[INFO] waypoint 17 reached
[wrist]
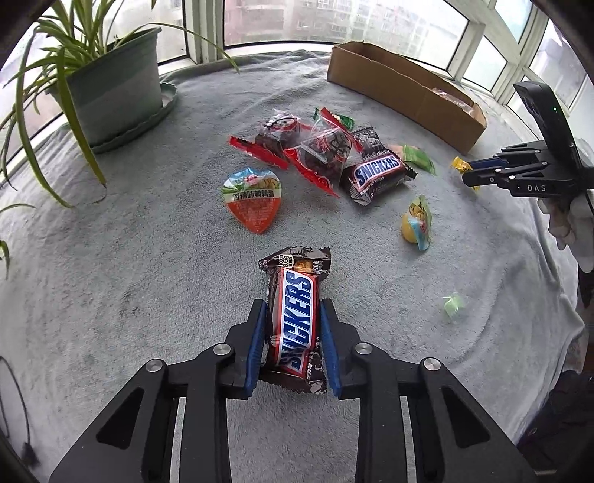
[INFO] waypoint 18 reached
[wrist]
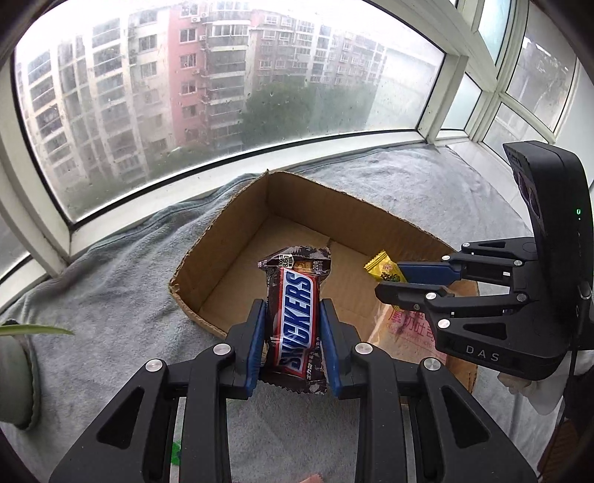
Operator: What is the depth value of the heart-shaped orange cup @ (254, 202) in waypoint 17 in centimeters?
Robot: 15.1 cm.
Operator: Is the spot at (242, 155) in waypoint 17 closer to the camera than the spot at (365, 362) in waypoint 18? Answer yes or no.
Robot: No.
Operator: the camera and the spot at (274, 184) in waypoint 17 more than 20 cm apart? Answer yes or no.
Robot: No.
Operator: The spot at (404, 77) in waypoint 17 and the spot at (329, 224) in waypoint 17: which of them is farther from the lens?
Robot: The spot at (404, 77) in waypoint 17.
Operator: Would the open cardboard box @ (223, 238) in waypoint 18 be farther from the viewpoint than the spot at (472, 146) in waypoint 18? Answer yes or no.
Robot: No.
